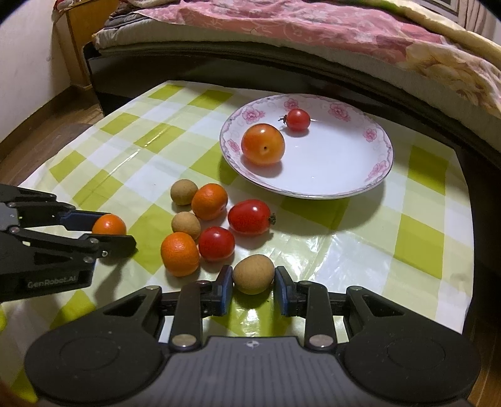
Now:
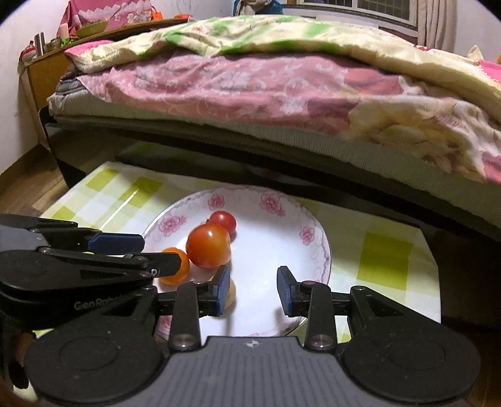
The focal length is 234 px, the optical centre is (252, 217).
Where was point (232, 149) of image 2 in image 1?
[305, 67]
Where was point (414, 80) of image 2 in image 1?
[451, 41]
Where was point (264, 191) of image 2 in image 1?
[333, 101]
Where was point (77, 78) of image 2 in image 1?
[134, 12]
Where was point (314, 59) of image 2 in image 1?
[377, 12]
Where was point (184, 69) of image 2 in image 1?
[266, 2]
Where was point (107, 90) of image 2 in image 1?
[181, 15]
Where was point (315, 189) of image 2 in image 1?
[373, 107]
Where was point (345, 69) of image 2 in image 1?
[400, 22]
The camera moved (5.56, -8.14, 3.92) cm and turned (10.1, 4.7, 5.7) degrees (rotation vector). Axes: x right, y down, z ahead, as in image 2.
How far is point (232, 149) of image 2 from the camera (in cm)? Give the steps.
Match in image 1: (305, 67)
Lens distortion: too large to triangulate
Depth ~ 27.0 cm
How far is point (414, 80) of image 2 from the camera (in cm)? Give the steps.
Match in image 1: (451, 41)
Lens distortion: too large to triangulate
Depth ~ 16.3 cm
